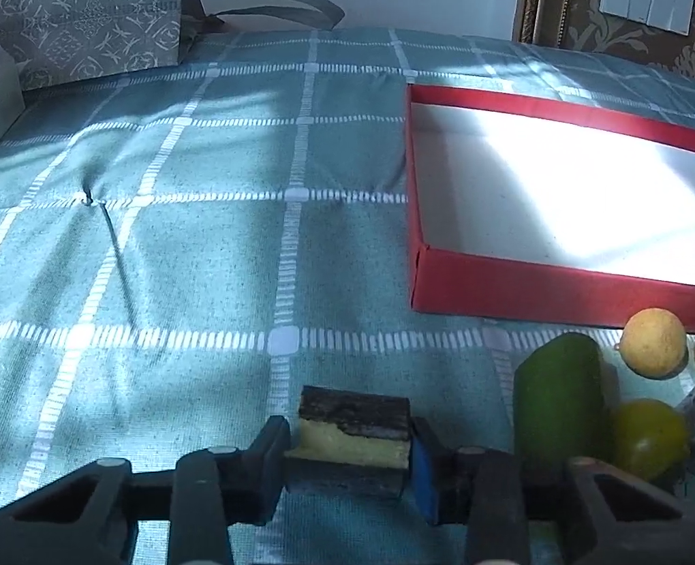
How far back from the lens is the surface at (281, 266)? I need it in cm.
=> 22.9 centimeters, roughly.
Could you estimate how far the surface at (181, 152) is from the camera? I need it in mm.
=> Maybe 314 millimeters.
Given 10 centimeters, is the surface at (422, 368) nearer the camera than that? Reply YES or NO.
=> NO
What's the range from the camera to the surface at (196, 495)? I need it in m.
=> I'd say 0.080 meters.
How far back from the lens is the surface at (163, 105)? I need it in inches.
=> 14.7 inches or so.
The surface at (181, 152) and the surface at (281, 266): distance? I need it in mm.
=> About 141 millimeters.
